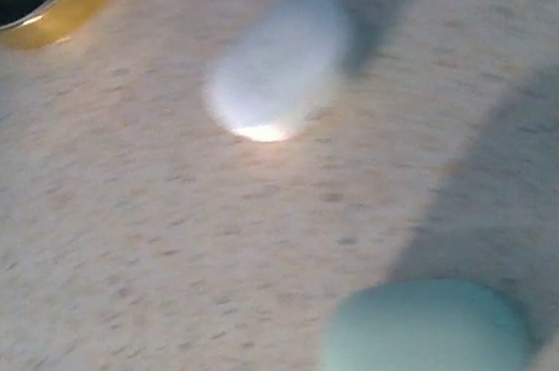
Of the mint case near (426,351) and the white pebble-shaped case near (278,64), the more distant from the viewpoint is the white pebble-shaped case.
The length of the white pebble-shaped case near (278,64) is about 60 millimetres.
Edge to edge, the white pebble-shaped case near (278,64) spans 40 millimetres.
